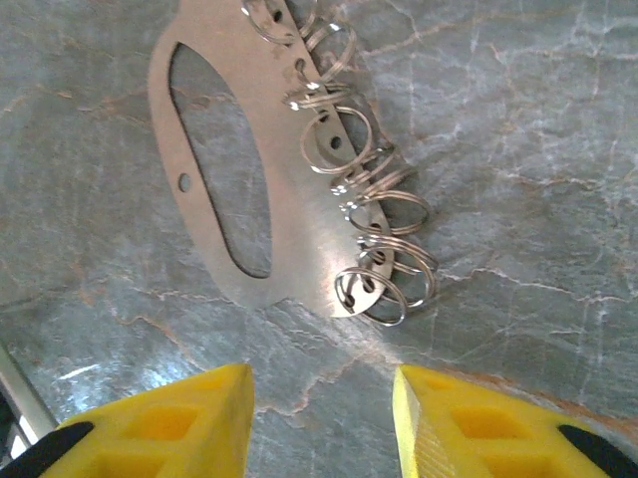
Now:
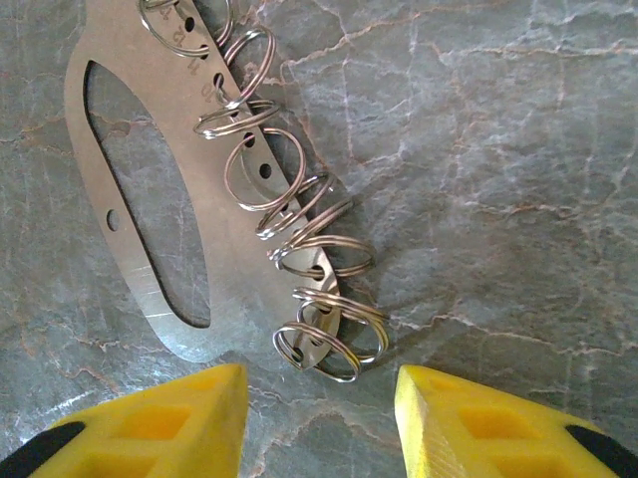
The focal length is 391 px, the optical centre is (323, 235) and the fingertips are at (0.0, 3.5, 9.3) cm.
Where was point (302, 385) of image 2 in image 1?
[350, 329]
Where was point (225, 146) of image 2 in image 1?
[303, 119]
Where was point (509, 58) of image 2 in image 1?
[555, 59]
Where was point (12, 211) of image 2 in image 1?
[84, 173]
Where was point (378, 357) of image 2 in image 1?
[422, 303]
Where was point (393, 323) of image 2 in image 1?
[437, 274]
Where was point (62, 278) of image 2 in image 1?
[127, 234]
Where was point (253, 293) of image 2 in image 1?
[313, 248]
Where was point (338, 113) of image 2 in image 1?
[403, 97]
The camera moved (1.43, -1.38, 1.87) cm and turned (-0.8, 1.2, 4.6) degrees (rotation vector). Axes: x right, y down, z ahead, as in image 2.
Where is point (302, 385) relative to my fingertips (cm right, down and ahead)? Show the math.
In image 1: (350, 329)
Lens distortion: small
Corrected for the turn = (350, 329) rotated by (0.8, -1.2, -4.6) degrees = (349, 321)
Shift in y = 321 - 385 = -64 px
Pixels from centre = 321 - 235 = 86 px
Depth = (focal length × move down - pixels from centre × move ahead) / shift = (391 × (-1.38) - 86 × 1.87) / (-64) = (-539.58 - 160.82) / (-64) = -700.4 / (-64) = 10.9 cm
Right of the camera = (x - centre x) × depth / focal length = (302 - 323) × 10.9 / 391 = -0.6 cm
Down from the camera = (y - centre y) × depth / focal length = (385 - 235) × 10.9 / 391 = 4.2 cm
From the fingertips = (right, down, depth) - fingertips = (-0.6, 4.2, 10.9) - (0.0, 3.5, 9.3) = (-0.6, 0.7, 1.6) cm
Between the fingers? maybe
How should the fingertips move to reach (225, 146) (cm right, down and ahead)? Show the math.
In image 1: (303, 119)
Lens distortion: small
Corrected for the turn = (303, 119) rotated by (0.8, -1.2, -4.6) degrees = (285, 115)
Shift in x = 285 - 225 = 60 px
Pixels from centre = 285 - 323 = -38 px
Depth = (focal length × move right - pixels from centre × move ahead) / shift = (391 × 1.43 - (-38) × 1.87) / 60 = (559.13 - (-71.06)) / 60 = 630.19 / 60 = 10.5 cm
Right of the camera = (x - centre x) × depth / focal length = (225 - 323) × 10.5 / 391 = -2.6 cm
Down from the camera = (y - centre y) × depth / focal length = (146 - 235) × 10.5 / 391 = -2.4 cm
From the fingertips = (right, down, depth) - fingertips = (-2.6, -2.4, 10.5) - (0.0, 3.5, 9.3) = (-2.6, -5.9, 1.2) cm
Between the fingers? no
